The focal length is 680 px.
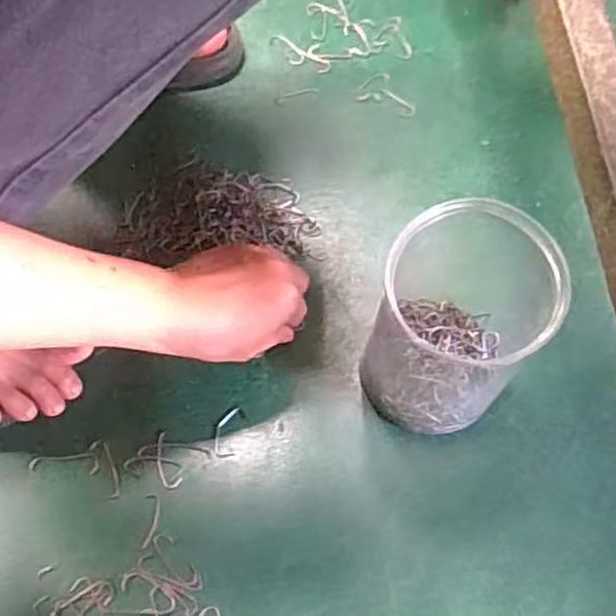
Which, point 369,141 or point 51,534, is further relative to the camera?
point 369,141

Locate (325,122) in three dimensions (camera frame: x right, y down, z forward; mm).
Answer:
(15, -165, 618)

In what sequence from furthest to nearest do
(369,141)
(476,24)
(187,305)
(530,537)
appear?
1. (476,24)
2. (369,141)
3. (530,537)
4. (187,305)

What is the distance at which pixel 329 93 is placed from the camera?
2.087 ft

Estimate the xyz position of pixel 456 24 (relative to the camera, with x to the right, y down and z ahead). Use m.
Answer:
(0.144, -0.277, 0.691)

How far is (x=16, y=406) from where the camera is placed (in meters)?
0.436

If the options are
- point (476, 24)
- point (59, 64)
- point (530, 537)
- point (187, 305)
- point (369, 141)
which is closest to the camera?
point (59, 64)

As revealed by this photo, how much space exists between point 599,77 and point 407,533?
11.97 inches

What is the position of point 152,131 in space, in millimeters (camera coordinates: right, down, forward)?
(-136, -153, 591)

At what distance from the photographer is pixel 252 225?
53.4 centimetres

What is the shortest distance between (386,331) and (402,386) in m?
0.040

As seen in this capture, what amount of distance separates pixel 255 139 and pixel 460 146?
0.181 metres

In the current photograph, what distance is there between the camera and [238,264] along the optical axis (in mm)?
427

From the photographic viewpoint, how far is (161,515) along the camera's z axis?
44.0 cm

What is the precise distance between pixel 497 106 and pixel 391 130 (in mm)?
102

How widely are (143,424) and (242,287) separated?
0.131 metres

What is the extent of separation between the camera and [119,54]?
334 mm

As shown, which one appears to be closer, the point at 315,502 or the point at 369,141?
the point at 315,502

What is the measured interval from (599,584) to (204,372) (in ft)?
0.972

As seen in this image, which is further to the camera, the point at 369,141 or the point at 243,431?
the point at 369,141

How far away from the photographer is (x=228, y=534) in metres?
0.437

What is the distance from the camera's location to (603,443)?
48.4 centimetres

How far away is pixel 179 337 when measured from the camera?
402 millimetres
